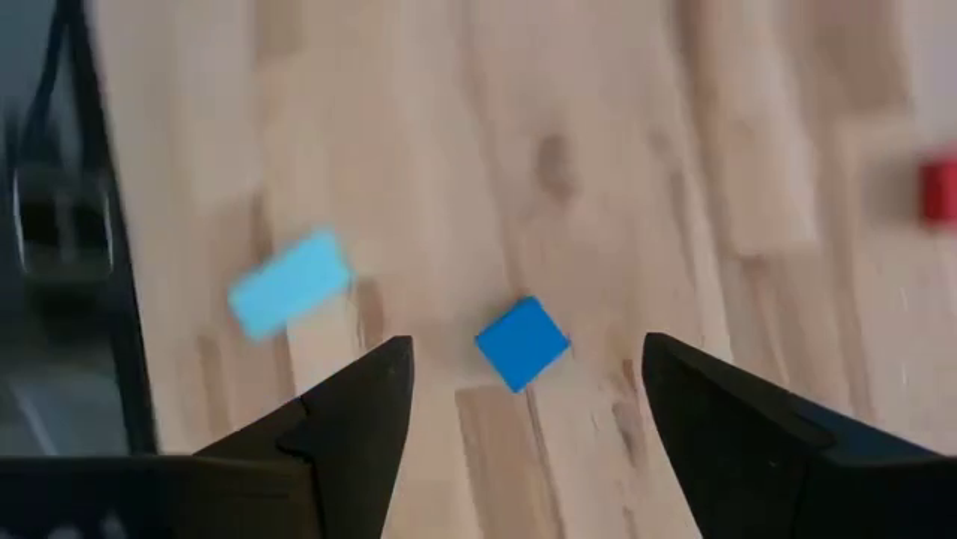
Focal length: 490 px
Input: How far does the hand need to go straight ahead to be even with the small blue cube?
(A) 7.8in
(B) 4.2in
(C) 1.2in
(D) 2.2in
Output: B
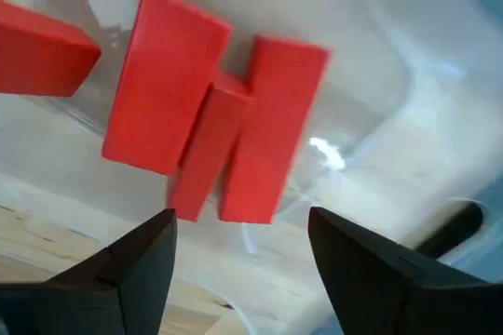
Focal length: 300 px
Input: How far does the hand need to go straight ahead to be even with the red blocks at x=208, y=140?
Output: 0.8in
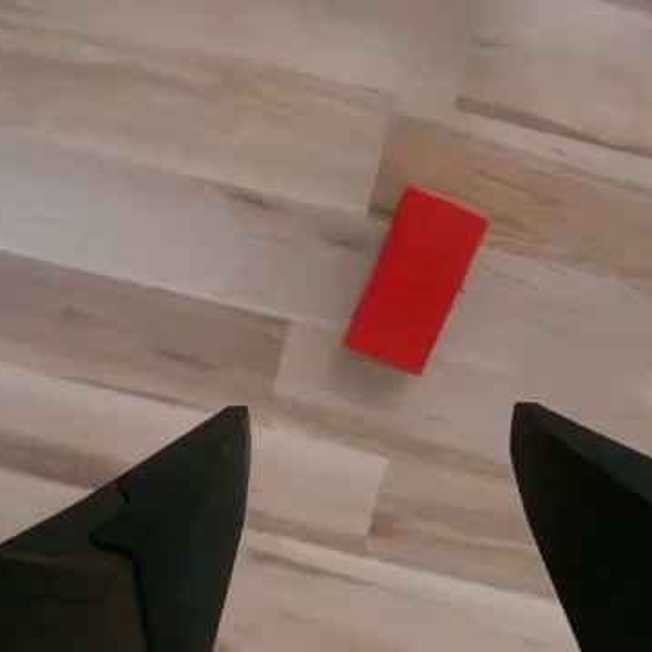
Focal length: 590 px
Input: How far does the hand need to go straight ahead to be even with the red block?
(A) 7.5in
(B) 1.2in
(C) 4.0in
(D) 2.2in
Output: C
